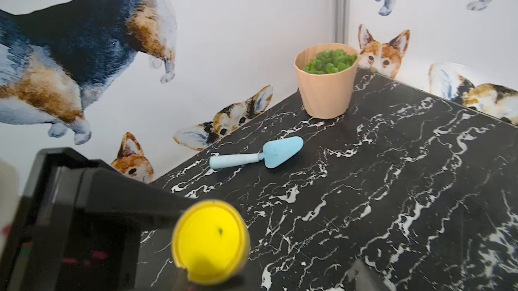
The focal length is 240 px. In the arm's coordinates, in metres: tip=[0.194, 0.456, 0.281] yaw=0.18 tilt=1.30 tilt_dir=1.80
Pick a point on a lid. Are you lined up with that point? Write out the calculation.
Lid: pixel (210, 244)
Where the gripper would land if it went straight down: below the image
Gap right in the image: about -0.025 m
Gap up in the image: about 0.011 m
Image right, in the arm's axes = (cos(yaw), sin(yaw)) = (cos(0.18), sin(0.18)) = (0.984, 0.179)
Image up, in the arm's axes = (-sin(yaw), cos(yaw)) = (-0.179, 0.984)
Move = gap right * image right + gap up * image up = -0.025 * (0.984, 0.179) + 0.011 * (-0.179, 0.984) = (-0.027, 0.006) m
Goal = tip + move = (0.194, 0.456) + (-0.027, 0.006) = (0.167, 0.462) m
Distance to move = sqrt((-0.027)^2 + 0.006^2) = 0.028 m
Lined up (within 0.02 m)? 0.028 >= 0.02, so no
